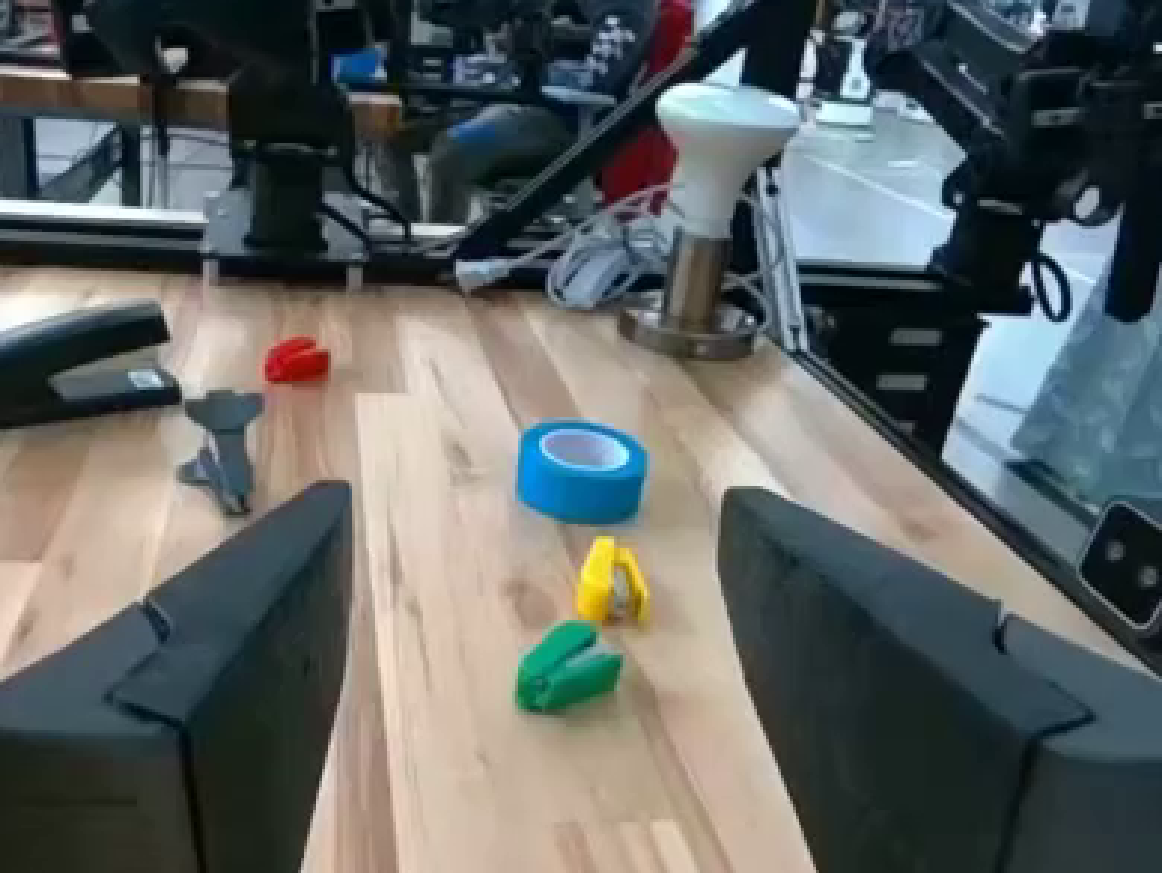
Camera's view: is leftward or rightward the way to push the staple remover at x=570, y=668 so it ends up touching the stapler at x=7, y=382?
Leftward.
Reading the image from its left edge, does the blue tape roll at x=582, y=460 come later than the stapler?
Yes.
